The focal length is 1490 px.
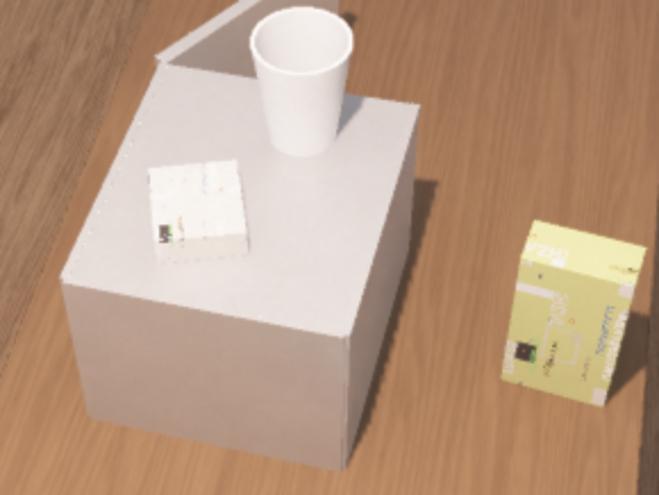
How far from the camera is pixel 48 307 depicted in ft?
4.747

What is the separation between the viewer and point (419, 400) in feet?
4.516

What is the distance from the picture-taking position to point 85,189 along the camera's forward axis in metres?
1.554

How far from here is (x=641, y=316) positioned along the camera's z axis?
1.445 metres

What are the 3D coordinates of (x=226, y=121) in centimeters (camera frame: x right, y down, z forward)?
(-9.3, -11.3, 134.2)

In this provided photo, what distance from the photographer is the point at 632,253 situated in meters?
1.269

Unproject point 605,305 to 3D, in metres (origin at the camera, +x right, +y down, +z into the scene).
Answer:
(0.232, 0.049, 1.273)

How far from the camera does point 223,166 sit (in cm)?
126.3

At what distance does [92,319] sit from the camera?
4.077 feet

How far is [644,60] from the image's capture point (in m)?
1.689

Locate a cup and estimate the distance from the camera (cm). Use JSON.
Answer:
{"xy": [301, 96], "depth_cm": 124.7}
